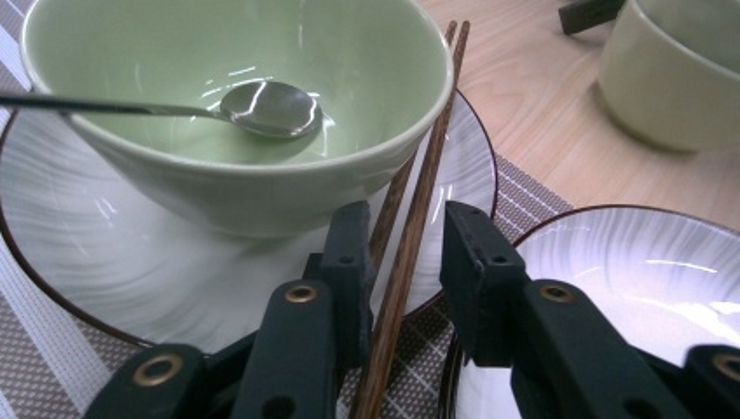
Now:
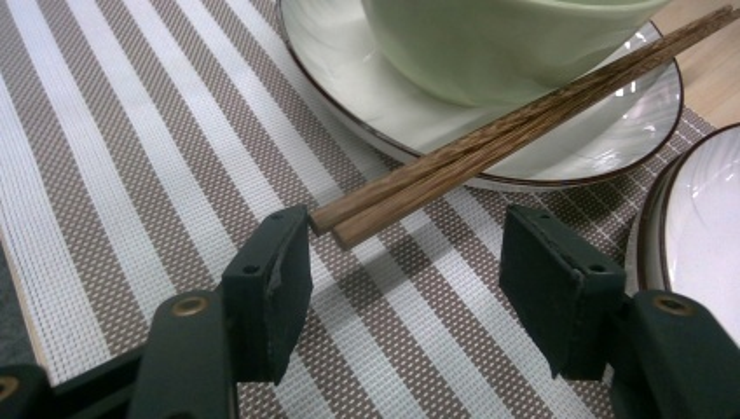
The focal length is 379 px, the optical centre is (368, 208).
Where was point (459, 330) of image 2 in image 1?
out of view
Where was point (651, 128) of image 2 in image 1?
hidden
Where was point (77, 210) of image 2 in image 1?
out of view
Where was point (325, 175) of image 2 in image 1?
[90, 355]
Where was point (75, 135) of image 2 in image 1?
out of view
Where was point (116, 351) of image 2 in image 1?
out of view
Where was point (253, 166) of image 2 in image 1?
out of view
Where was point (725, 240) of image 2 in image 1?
hidden
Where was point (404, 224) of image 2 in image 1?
hidden
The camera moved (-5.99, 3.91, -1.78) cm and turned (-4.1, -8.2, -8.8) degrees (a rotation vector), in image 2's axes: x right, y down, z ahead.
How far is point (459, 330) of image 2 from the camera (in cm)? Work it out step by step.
Same point in image 1: out of view, so can't triangulate
Depth by eye ≈ 12.9 cm
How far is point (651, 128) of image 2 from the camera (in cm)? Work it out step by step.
Same point in image 1: hidden, so can't triangulate
Depth by eye ≈ 15.6 cm
